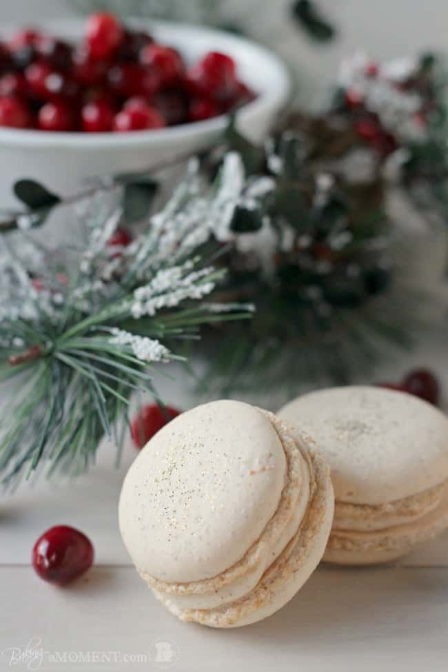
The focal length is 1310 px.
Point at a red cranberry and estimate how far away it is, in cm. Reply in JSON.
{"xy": [62, 555], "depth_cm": 30.1}
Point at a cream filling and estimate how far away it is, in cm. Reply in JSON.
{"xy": [250, 575], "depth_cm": 27.6}
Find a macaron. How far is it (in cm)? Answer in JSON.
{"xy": [226, 514], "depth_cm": 27.6}
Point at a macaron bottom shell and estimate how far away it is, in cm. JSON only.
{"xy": [280, 568], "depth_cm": 28.0}
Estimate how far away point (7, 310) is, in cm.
34.3
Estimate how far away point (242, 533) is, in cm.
27.3
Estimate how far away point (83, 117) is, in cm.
40.3
